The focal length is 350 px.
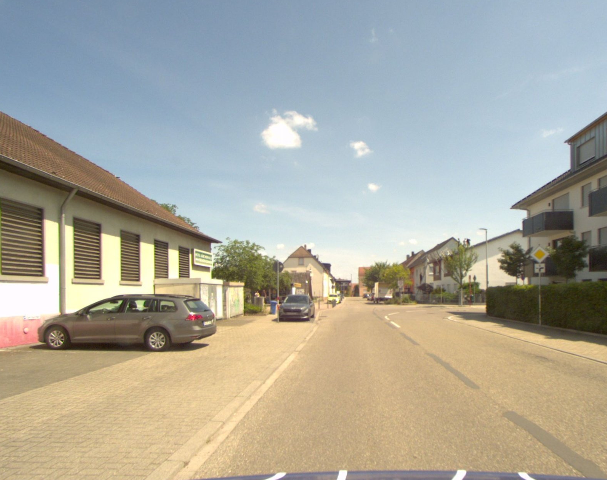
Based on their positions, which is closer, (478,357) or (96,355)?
(478,357)

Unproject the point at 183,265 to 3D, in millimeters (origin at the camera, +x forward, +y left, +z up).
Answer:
(20242, 6414, -1566)

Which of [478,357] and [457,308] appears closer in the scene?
[478,357]

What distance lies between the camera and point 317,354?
30.5ft

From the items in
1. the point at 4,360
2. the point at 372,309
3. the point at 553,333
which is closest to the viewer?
the point at 4,360

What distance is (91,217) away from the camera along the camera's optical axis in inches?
539

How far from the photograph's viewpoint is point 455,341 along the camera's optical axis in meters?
10.3

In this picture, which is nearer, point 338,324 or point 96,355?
point 96,355

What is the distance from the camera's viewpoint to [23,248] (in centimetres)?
1111

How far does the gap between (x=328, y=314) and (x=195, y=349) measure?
15.5 meters

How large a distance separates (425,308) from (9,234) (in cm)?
2617

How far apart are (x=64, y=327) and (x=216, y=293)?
9.24 metres

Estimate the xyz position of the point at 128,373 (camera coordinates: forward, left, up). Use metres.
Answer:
(7.44, 3.61, -2.82)

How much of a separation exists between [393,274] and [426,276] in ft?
65.3

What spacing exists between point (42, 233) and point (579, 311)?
18325 mm

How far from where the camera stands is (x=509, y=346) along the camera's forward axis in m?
9.33

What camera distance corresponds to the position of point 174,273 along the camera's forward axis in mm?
19181

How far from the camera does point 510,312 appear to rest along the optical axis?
17452mm

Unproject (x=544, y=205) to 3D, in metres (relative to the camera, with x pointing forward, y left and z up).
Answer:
(23.50, -17.06, 2.37)

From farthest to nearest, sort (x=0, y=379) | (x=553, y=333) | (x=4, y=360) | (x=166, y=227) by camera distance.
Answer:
1. (x=166, y=227)
2. (x=553, y=333)
3. (x=4, y=360)
4. (x=0, y=379)

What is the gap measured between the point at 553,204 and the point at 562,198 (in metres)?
0.86

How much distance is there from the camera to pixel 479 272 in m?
39.5

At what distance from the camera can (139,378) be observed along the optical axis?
6.94 metres
